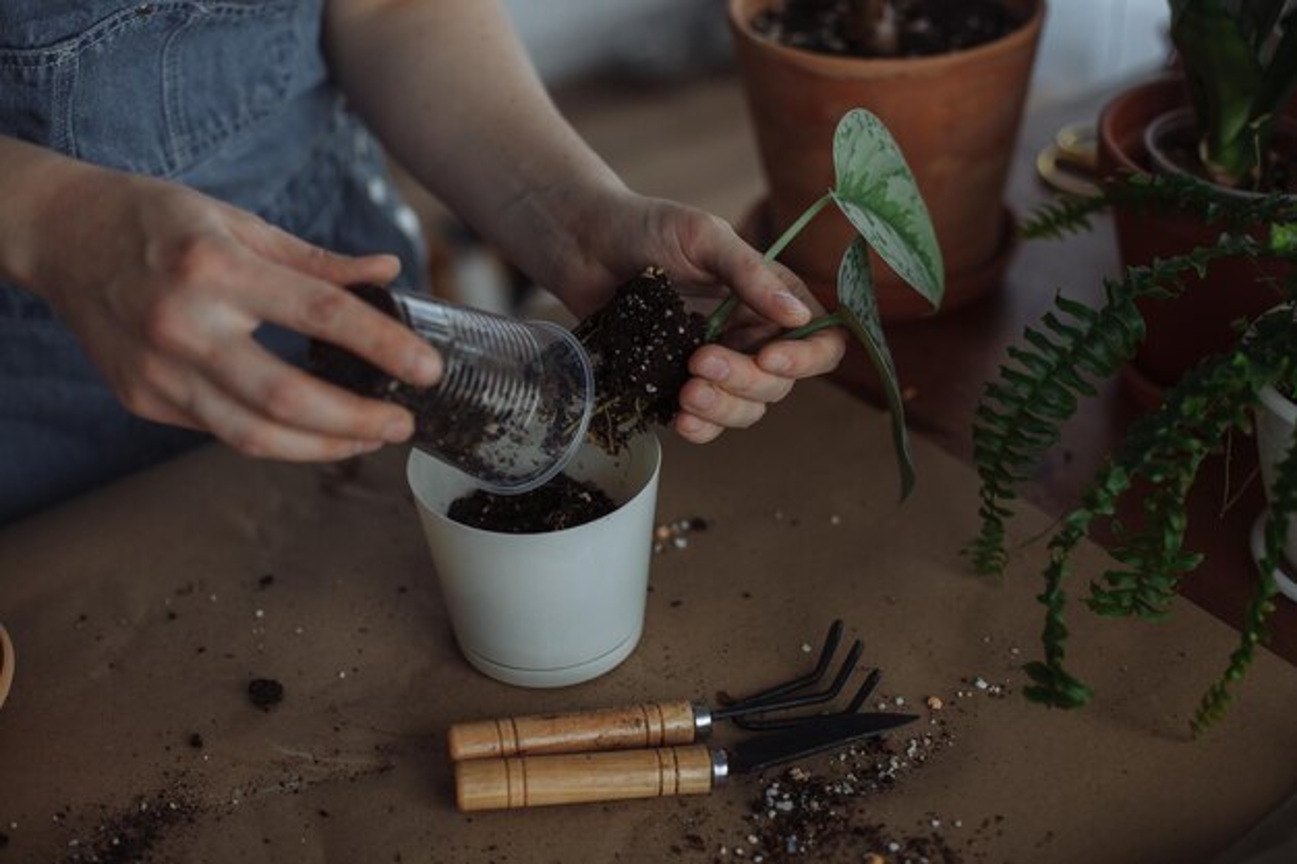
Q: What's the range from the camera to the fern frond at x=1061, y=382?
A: 86.6 cm
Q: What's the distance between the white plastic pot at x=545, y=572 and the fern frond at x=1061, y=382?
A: 23.0 cm
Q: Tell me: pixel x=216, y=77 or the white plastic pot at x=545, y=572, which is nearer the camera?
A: the white plastic pot at x=545, y=572
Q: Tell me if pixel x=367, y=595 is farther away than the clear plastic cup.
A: yes
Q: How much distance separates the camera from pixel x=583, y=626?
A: 86.7 cm
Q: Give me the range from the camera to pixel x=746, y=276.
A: 90.1 cm
